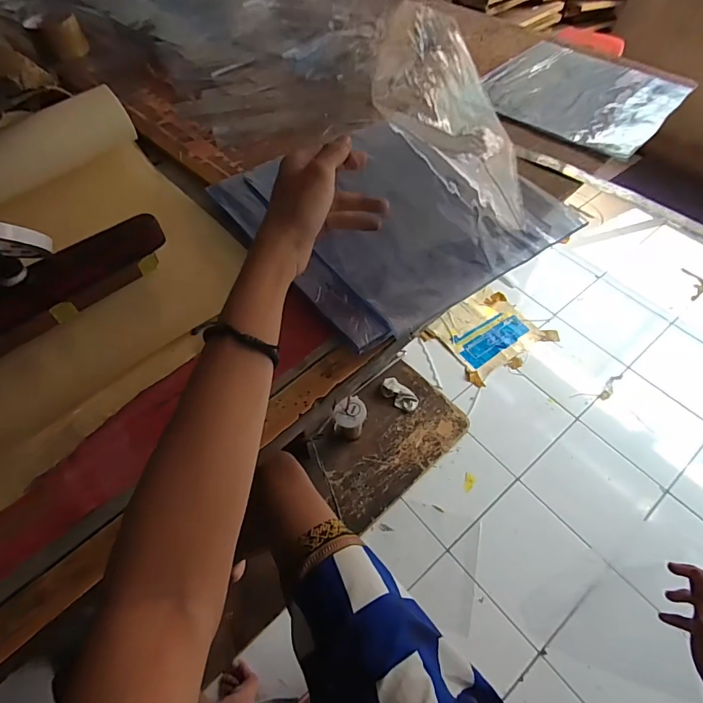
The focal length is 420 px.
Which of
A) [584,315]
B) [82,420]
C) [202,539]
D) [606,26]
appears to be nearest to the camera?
[202,539]

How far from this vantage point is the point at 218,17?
793 mm

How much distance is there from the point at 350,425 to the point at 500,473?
45.9 centimetres

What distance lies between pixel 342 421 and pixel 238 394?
2.949ft

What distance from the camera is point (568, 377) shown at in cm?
136.3

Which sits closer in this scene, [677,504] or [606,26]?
[677,504]

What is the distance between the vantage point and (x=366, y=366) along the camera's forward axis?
1.376 ft

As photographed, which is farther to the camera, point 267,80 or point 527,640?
point 527,640

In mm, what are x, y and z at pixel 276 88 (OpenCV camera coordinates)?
(-118, -411, 675)

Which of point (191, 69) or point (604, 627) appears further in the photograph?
point (604, 627)

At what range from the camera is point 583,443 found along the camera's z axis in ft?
4.083

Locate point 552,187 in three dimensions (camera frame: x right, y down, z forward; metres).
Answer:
(0.258, -0.210, 0.548)

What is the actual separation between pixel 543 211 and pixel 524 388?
3.179ft

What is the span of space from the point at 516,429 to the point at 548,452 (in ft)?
0.351

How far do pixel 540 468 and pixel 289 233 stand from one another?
114.9cm

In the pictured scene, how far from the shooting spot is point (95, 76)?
2.420 ft

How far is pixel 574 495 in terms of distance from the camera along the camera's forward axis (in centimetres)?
118.1

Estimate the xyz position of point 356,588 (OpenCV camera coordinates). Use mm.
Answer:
(6, 261, 460)

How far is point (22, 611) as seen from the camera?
0.303 meters

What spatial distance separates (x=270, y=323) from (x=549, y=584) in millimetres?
1091

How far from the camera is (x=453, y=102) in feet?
1.622

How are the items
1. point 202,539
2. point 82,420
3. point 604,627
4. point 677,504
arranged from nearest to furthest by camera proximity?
point 202,539 < point 82,420 < point 604,627 < point 677,504

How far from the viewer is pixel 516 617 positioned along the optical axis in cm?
101.4
